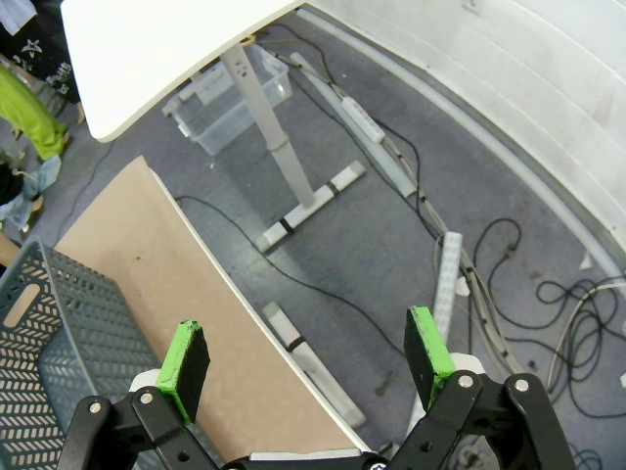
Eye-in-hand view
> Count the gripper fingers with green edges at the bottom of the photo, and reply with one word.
Two
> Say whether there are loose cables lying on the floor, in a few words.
Yes, there are cables.
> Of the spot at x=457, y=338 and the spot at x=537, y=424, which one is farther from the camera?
The more distant is the spot at x=457, y=338.
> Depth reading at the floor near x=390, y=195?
131.9 cm.
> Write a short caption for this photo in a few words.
Robot gripper above tables and cables
